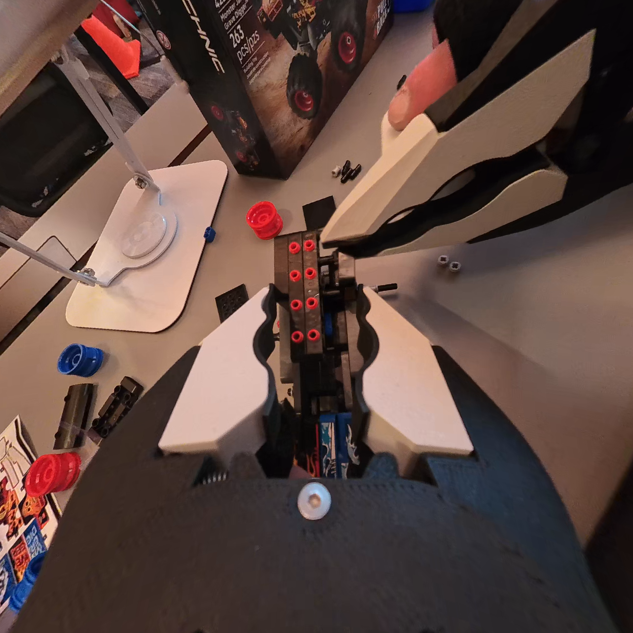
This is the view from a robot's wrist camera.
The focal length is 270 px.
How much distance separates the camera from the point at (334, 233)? The depth is 12.8cm.
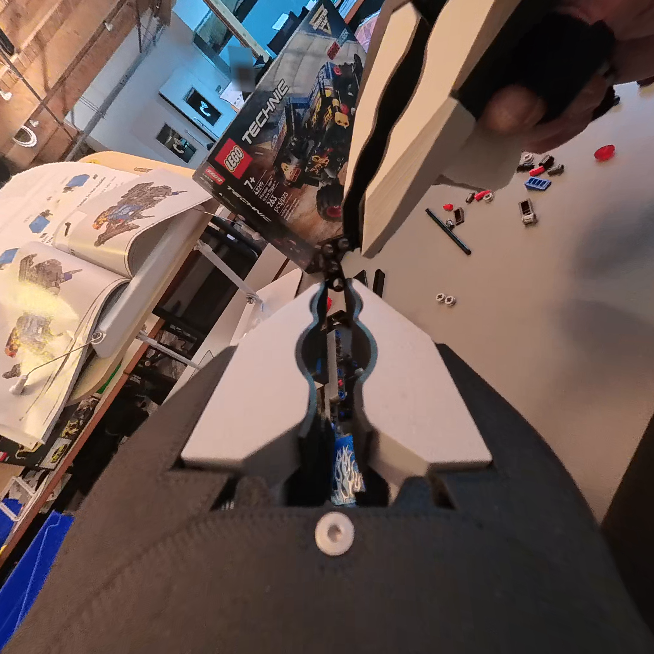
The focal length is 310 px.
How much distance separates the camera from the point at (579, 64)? The depth is 9.9cm.
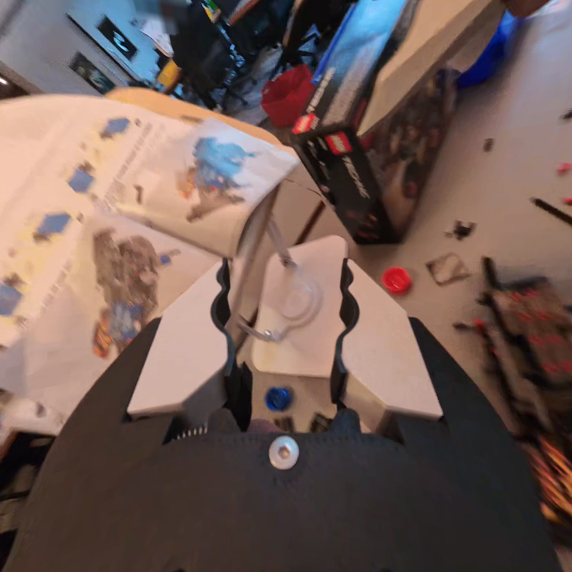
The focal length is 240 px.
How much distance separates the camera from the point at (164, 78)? The depth is 318.8cm.
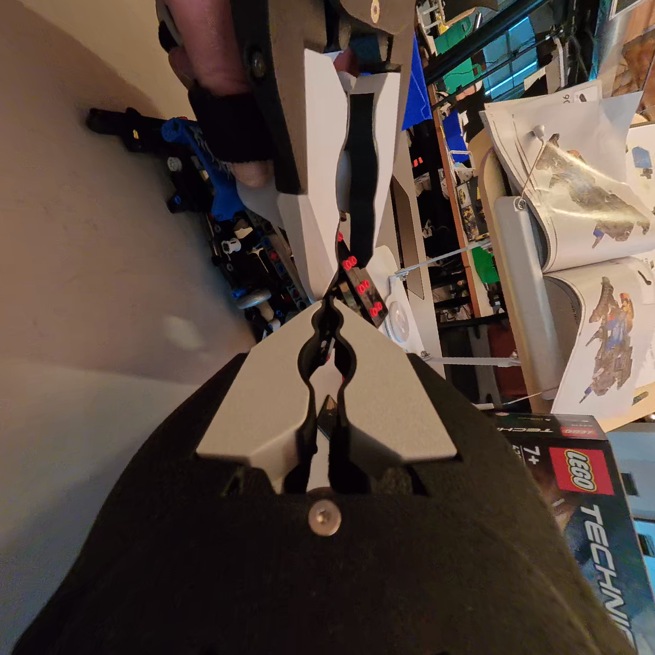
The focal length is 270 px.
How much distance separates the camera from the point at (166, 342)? The depth is 15.5cm.
